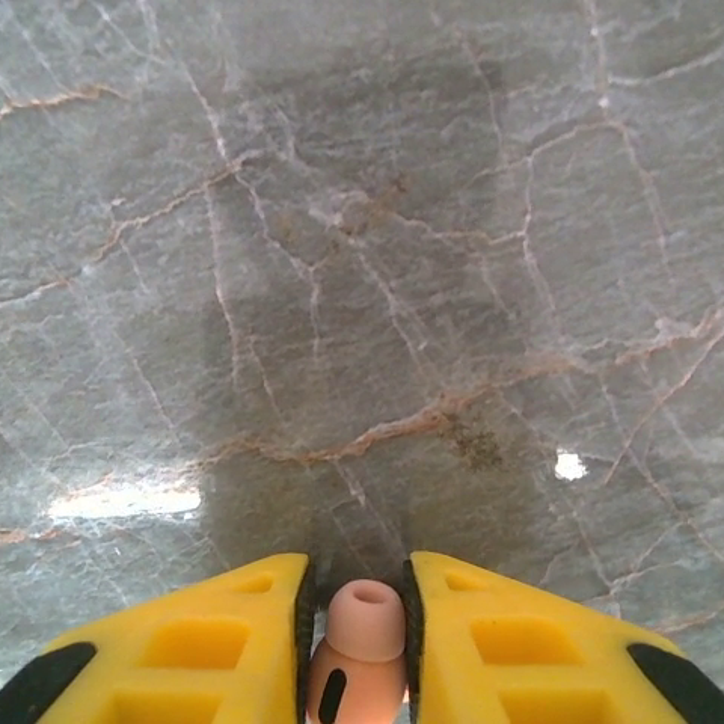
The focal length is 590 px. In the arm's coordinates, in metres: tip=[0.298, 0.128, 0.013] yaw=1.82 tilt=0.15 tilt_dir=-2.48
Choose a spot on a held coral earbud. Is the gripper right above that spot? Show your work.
Held coral earbud: pixel (364, 632)
Spot straight below the gripper: (361, 578)
Gap right in the picture: about 0.001 m
Gap up in the picture: about -0.001 m
Picture right, in the arm's axes = (cos(yaw), sin(yaw)) = (cos(1.82), sin(1.82)) = (-0.247, 0.969)
Picture up, in the arm's axes = (-sin(yaw), cos(yaw)) = (-0.969, -0.247)
Move = gap right * picture right + gap up * picture up = 0.001 * (-0.247, 0.969) + (-0.001) * (-0.969, -0.247) = (0.001, 0.001) m
New position = tip + move = (0.298, 0.128) + (0.001, 0.001) = (0.299, 0.129) m
Distance to move = sqrt(0.001^2 + 0.001^2) = 0.001 m
Lined up (within 0.02 m)? 0.001 < 0.02, so yes
